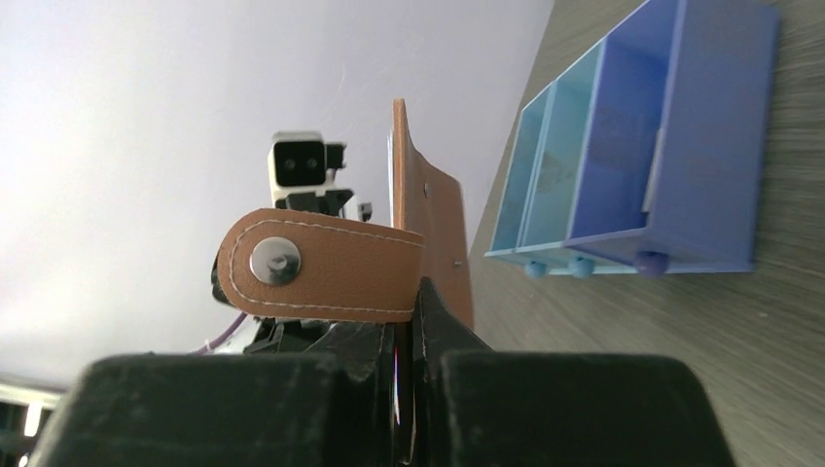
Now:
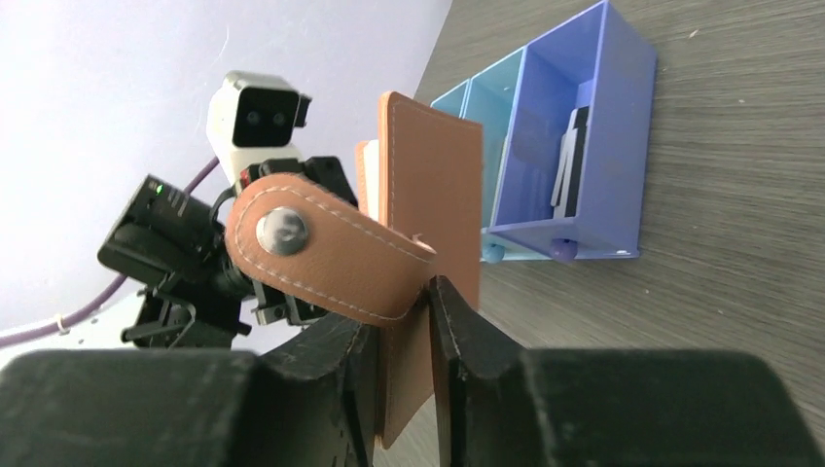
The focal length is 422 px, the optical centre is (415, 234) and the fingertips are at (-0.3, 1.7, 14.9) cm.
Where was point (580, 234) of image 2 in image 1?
[667, 246]
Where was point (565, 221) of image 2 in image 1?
[636, 232]
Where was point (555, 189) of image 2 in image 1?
[648, 193]
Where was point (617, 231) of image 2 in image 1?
[717, 240]
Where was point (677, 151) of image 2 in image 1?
[806, 134]
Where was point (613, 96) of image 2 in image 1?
[703, 81]
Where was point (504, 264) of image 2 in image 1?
[599, 277]
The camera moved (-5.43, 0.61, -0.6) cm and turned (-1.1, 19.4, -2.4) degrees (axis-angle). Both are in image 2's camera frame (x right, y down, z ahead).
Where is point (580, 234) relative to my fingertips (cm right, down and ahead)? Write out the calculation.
Same point in image 1: (667, 246)
Lens distortion: small
Corrected for the turn = (667, 246) rotated by (1.1, -19.4, 2.4) degrees = (500, 243)
Shift in x = 500 − 580 = -80 px
Pixels from centre = 500 − 415 = 85 px
Depth = (focal length × move right − pixels from centre × move ahead) ÷ shift = (422 × (-5.43) − 85 × (-0.6)) ÷ (-80) = (-2291.46 − (-51)) ÷ (-80) = -2240.46 ÷ (-80) = 28.0 cm
Right of the camera = (x − centre x) × depth ÷ focal length = (580 − 415) × 28.0 ÷ 422 = 10.9 cm
Down from the camera = (y − centre y) × depth ÷ focal length = (234 − 234) × 28.0 ÷ 422 = 0.0 cm
Offset = (right, down, depth) − fingertips = (10.9, 0.0, 28.0) − (-0.3, 1.7, 14.9) = (11.2, -1.7, 13.1) cm
Is that point where the fingertips would close? no
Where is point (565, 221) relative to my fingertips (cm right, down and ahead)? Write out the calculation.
Same point in image 1: (636, 232)
Lens distortion: small
Corrected for the turn = (636, 232) rotated by (1.1, -19.4, 2.4) degrees = (476, 230)
Shift in x = 476 − 565 = -89 px
Pixels from centre = 476 − 415 = 61 px
Depth = (focal length × move right − pixels from centre × move ahead) ÷ shift = (422 × (-5.43) − 61 × (-0.6)) ÷ (-89) = (-2291.46 − (-36.6)) ÷ (-89) = -2254.86 ÷ (-89) = 25.3 cm
Right of the camera = (x − centre x) × depth ÷ focal length = (565 − 415) × 25.3 ÷ 422 = 9.0 cm
Down from the camera = (y − centre y) × depth ÷ focal length = (221 − 234) × 25.3 ÷ 422 = -0.8 cm
Offset = (right, down, depth) − fingertips = (9.0, -0.8, 25.3) − (-0.3, 1.7, 14.9) = (9.3, -2.5, 10.4) cm
Is that point where the fingertips would close? no
